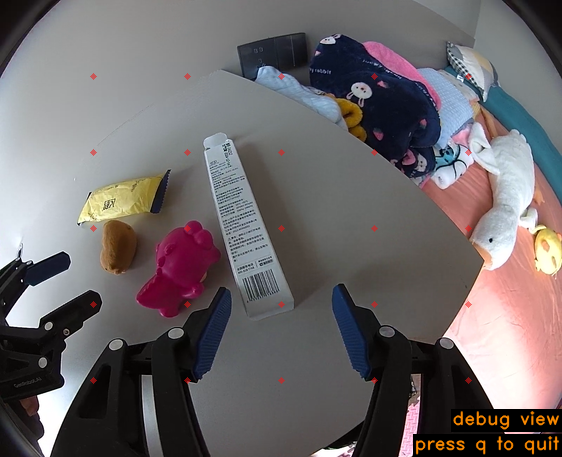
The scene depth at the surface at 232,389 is 0.114 m.
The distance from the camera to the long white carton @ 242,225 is 0.133 m.
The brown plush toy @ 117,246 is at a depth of 0.135 m.
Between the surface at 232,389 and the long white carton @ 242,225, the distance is 0.110 m.
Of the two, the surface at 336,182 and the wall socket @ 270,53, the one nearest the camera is the surface at 336,182.
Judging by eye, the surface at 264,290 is 0.115 m from the camera.
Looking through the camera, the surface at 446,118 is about 0.404 m away.
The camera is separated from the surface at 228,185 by 0.146 m.
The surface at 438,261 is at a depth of 0.137 m.
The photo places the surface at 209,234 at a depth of 0.125 m.
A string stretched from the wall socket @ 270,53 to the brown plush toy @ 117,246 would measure 0.447 m.
